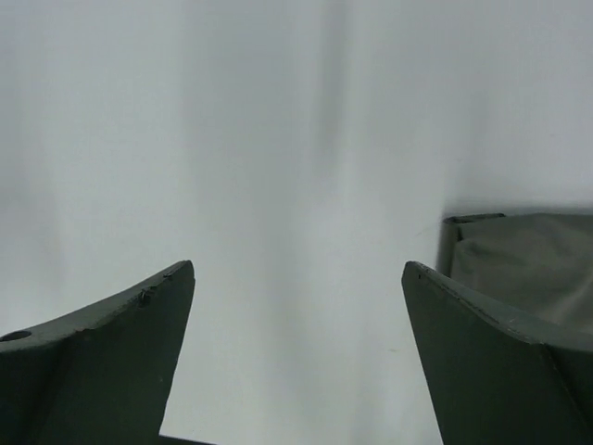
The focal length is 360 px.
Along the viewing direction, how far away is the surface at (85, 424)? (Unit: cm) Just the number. 7.7
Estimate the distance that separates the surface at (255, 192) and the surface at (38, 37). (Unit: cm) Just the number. 29.7
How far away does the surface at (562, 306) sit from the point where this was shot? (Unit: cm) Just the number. 35.3
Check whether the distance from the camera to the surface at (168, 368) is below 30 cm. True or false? true
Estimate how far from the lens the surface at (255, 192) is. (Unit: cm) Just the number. 39.6
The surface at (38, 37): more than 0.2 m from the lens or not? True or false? true
